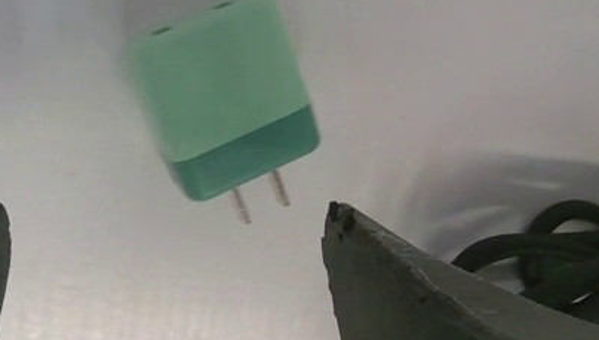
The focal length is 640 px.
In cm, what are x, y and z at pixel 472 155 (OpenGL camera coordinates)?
(5.7, 0.5, -23.2)

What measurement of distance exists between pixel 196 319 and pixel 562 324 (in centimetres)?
13.8

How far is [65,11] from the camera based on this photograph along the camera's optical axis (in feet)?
0.538

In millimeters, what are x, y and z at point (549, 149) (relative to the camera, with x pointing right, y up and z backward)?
(86, 8, -245)

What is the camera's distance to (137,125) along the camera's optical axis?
181mm

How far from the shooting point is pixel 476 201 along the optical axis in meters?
0.238

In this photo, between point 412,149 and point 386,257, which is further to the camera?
point 412,149

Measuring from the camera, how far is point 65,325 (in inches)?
7.43

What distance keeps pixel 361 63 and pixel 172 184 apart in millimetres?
70

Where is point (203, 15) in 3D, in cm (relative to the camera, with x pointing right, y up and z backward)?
(-2.7, 4.3, -17.3)

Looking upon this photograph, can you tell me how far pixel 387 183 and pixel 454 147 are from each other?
0.026 metres

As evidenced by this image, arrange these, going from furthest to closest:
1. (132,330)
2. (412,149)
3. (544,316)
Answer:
(412,149), (132,330), (544,316)

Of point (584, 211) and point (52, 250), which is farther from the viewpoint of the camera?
point (584, 211)

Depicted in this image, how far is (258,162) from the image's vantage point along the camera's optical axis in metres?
0.178

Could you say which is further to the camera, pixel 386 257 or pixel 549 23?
pixel 549 23

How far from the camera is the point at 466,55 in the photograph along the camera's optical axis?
220 millimetres

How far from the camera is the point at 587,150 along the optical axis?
9.90 inches

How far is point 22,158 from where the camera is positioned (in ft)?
0.557

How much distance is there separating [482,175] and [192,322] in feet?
0.367

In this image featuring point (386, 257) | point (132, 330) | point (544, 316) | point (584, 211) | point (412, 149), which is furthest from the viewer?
point (584, 211)

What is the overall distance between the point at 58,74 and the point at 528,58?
0.155 m

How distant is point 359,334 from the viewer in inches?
5.00
